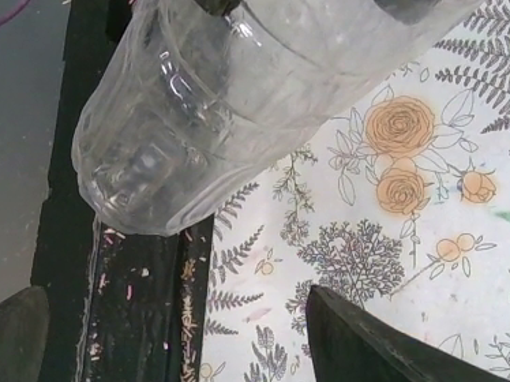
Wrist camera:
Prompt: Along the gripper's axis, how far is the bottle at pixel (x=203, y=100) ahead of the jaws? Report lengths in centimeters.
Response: 2.5 cm

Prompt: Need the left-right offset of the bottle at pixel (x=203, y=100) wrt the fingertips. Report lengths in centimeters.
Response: right by 0.7 cm

